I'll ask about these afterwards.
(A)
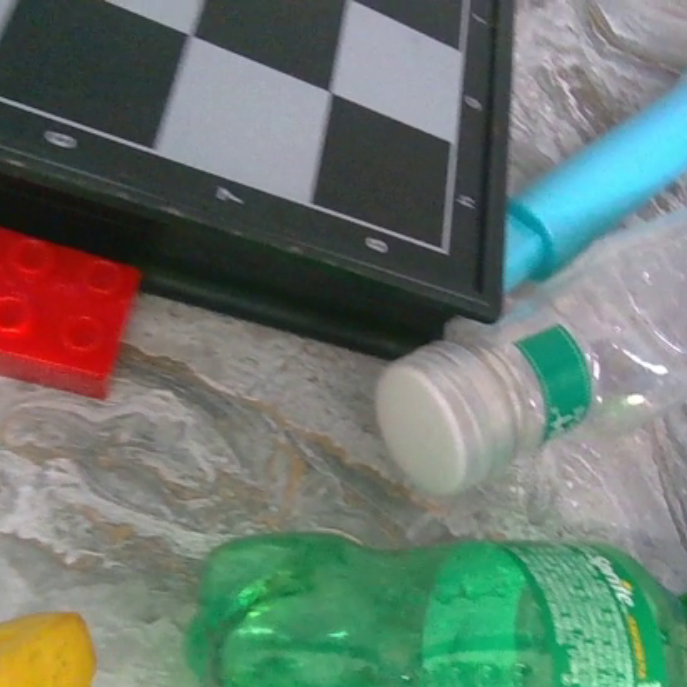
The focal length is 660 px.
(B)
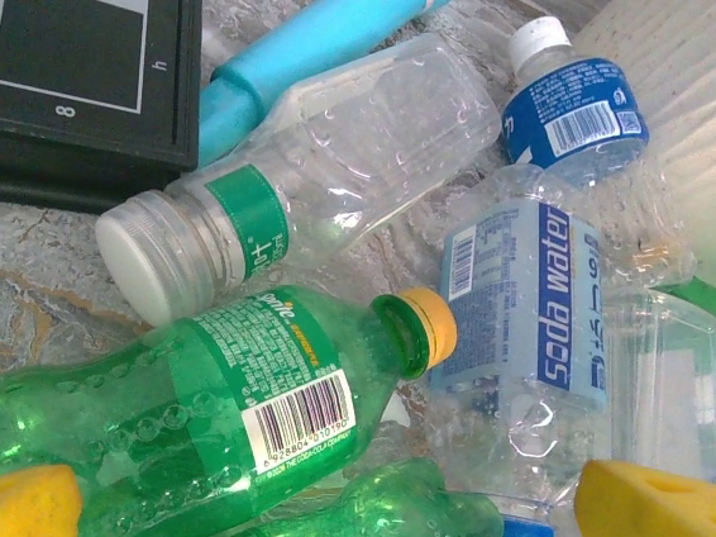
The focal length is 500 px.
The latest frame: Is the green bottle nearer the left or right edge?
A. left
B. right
A
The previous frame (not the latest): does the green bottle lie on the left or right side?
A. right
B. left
A
